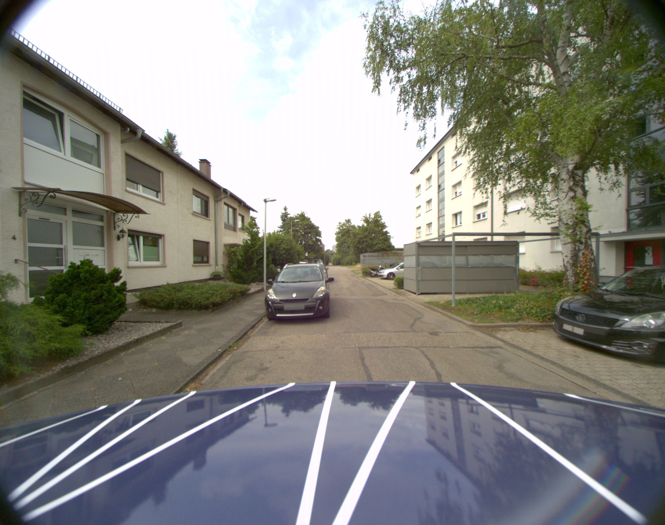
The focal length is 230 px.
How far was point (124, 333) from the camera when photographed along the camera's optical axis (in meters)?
4.83

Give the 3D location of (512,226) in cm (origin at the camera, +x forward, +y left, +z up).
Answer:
(1520, -1163, 250)

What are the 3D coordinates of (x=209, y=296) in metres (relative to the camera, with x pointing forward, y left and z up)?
(7.16, 3.82, -0.95)

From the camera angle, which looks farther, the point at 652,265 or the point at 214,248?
the point at 214,248

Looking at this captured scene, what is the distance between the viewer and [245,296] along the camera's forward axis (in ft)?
29.8

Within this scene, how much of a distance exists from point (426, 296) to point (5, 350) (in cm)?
1093

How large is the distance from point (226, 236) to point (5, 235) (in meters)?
10.9

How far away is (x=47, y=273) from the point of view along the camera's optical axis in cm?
562

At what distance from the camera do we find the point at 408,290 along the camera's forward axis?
10937mm

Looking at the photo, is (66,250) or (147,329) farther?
(66,250)

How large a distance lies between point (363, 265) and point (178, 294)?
20.5 meters

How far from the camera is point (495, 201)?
16.7 metres

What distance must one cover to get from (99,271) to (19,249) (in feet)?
6.30

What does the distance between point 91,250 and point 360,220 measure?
27.0m

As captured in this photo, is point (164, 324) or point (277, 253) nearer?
point (164, 324)

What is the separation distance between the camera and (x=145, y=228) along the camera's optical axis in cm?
932

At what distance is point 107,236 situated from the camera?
700 centimetres

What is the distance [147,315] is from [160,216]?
5.72 m

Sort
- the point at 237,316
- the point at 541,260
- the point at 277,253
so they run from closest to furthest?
the point at 237,316
the point at 541,260
the point at 277,253

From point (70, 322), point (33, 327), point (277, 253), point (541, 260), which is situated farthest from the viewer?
point (277, 253)

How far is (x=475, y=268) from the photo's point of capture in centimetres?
1004

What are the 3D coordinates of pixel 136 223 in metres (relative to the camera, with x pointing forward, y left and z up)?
(8.90, 7.51, 1.60)

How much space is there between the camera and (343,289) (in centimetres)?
1343
